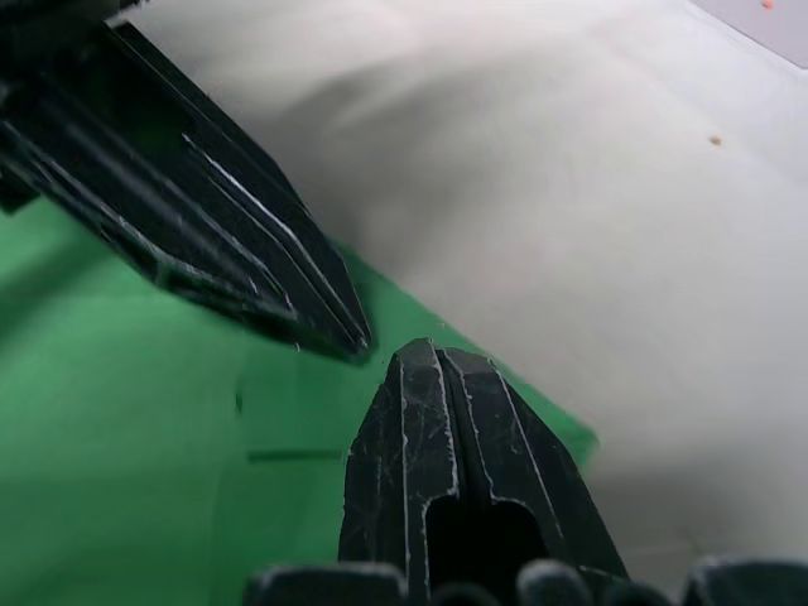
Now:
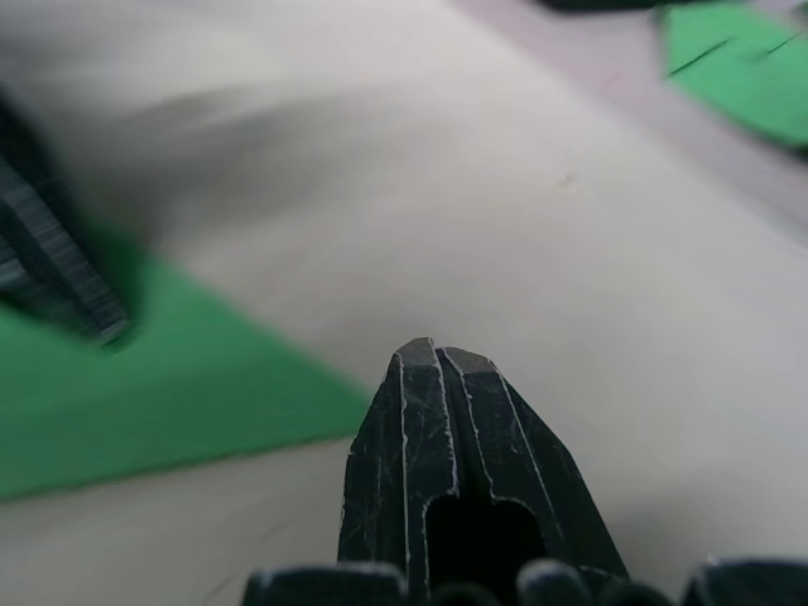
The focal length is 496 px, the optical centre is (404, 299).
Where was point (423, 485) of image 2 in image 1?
on the gripper
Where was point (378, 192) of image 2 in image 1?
[522, 208]
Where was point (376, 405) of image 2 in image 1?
on the gripper
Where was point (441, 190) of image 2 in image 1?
[587, 201]
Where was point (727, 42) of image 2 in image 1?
out of view
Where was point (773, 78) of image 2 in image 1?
out of view
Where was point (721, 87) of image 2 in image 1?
out of view
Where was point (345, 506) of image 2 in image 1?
on the gripper
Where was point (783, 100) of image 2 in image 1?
out of view
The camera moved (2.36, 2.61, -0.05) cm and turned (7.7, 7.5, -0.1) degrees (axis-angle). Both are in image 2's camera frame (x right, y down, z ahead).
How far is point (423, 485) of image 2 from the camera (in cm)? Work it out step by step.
Match in image 1: it moves with the camera, so can't triangulate
Estimated depth ≈ 5.8 cm
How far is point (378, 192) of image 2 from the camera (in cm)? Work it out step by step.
Match in image 1: (522, 208)
Lens distortion: small
Corrected for the turn = (522, 208) rotated by (-7.7, -7.5, 0.1) degrees = (454, 277)
Disparity in y = 277 − 192 = 85 px
Pixels from centre = 277 − 299 = -22 px
Depth = (focal length × move down − pixels from centre × move ahead) ÷ disparity = (496 × 2.61 − (-22) × (-0.05)) ÷ 85 = (1294.56 − 1.1) ÷ 85 = 1293.46 ÷ 85 = 15.2 cm
